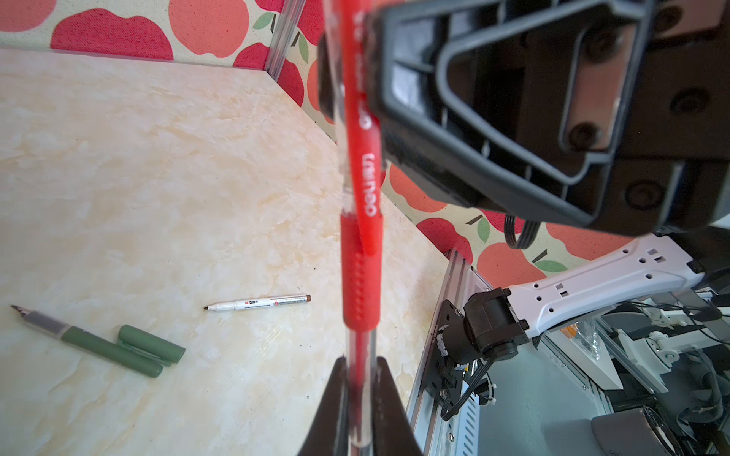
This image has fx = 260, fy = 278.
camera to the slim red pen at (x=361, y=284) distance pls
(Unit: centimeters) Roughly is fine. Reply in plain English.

The slim red pen at (x=361, y=284) has a depth from the camera of 6 cm.

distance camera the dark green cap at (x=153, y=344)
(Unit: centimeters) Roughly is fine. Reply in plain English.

The distance between the lens and the dark green cap at (x=153, y=344) is 24 cm.

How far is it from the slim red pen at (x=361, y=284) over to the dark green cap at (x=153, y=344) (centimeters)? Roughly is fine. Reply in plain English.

The vector from the slim red pen at (x=361, y=284) to the dark green cap at (x=153, y=344) has a length of 28 cm.

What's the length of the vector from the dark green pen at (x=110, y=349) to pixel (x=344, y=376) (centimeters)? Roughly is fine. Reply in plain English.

The distance of the dark green pen at (x=110, y=349) from pixel (x=344, y=376) is about 26 cm.

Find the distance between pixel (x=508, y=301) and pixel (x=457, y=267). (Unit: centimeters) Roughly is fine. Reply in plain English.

Pixel (x=508, y=301) and pixel (x=457, y=267) sit about 28 cm from each other.

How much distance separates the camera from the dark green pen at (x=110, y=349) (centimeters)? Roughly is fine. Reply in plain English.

The distance from the camera to the dark green pen at (x=110, y=349) is 22 cm.

